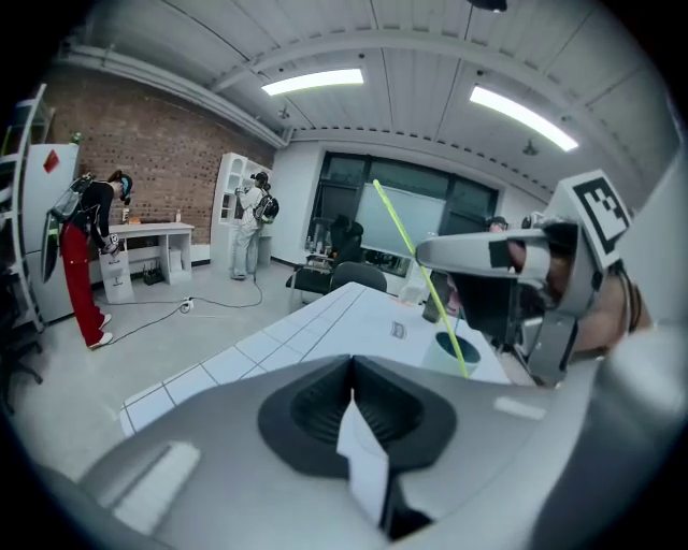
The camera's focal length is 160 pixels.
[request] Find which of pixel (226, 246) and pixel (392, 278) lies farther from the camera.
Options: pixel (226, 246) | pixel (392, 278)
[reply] pixel (392, 278)
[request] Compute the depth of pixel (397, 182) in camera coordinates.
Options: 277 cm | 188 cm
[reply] 277 cm
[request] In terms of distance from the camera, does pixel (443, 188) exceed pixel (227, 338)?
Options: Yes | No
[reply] Yes
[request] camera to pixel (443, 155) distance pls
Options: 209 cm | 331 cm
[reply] 209 cm
